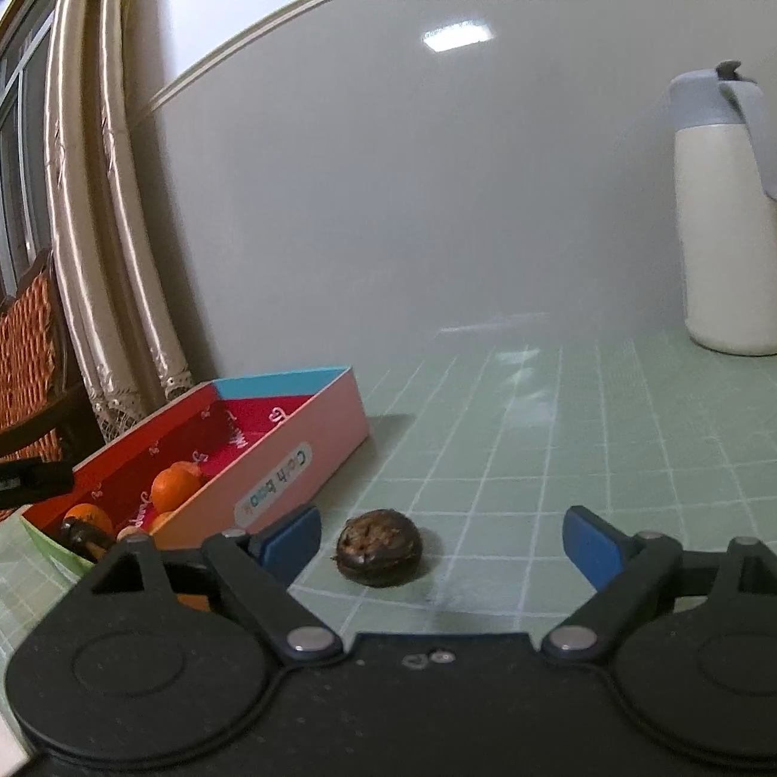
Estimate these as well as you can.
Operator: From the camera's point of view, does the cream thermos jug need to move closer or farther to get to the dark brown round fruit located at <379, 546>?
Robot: Closer.
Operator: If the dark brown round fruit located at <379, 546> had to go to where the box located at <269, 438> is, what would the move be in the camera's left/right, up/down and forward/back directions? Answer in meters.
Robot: Left: 0.070 meters, up: 0.044 meters and forward: 0.049 meters.
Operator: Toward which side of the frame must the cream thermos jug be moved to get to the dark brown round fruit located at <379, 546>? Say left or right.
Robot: Left.
